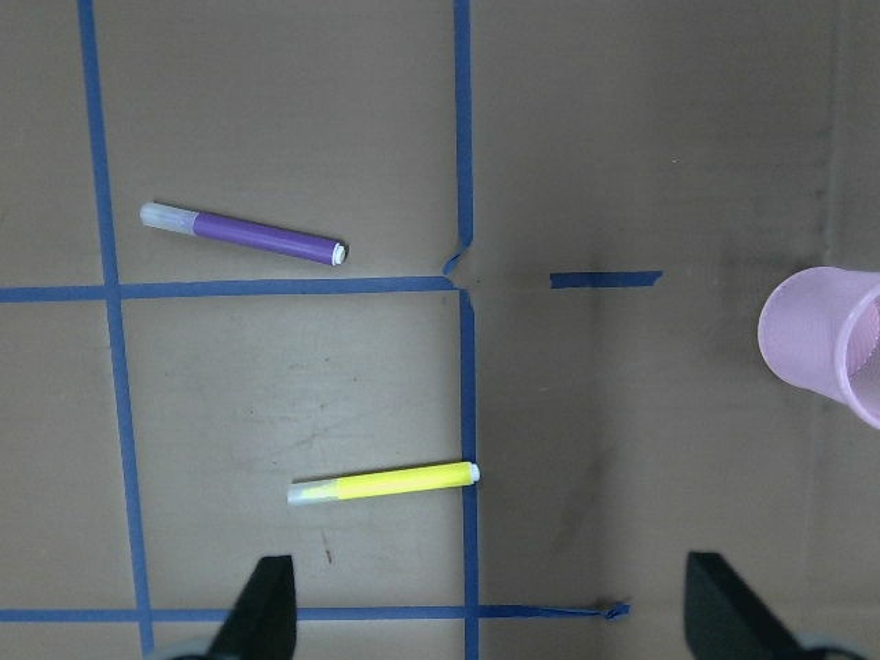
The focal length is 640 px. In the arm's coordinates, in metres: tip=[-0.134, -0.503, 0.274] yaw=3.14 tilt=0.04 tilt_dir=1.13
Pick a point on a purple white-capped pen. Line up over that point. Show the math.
Purple white-capped pen: pixel (197, 223)
Going straight down, the gripper lands at: (469, 357)
Gap right in the image ≈ -0.177 m
Gap up in the image ≈ 0.094 m
Image right, in the arm's axes = (cos(yaw), sin(yaw)) = (cos(3.14), sin(3.14)) = (-1.000, 0.002)
Image up, in the arm's axes = (-sin(yaw), cos(yaw)) = (-0.002, -1.000)
Move = gap right · image right + gap up · image up = -0.177 · (-1.000, 0.002) + 0.094 · (-0.002, -1.000) = (0.177, -0.094) m
New position = tip + move = (-0.134, -0.503) + (0.177, -0.094) = (0.043, -0.597) m
Length of the move = √(0.177² + (-0.094)²) = 0.200 m
Lined up already (within 0.02 m)? 0.200 ≥ 0.02, so no
